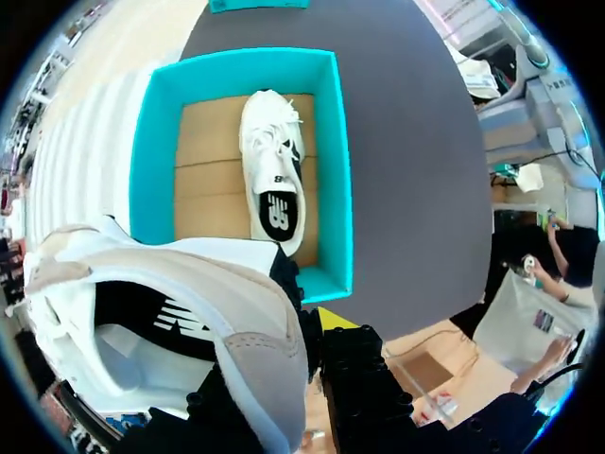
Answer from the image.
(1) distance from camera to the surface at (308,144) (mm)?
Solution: 356mm
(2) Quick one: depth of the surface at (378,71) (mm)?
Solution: 366mm
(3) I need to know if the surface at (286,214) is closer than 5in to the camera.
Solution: no
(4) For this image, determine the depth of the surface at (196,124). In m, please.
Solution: 0.320m
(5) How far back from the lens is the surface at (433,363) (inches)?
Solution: 49.5in
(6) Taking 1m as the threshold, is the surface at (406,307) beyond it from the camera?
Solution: no
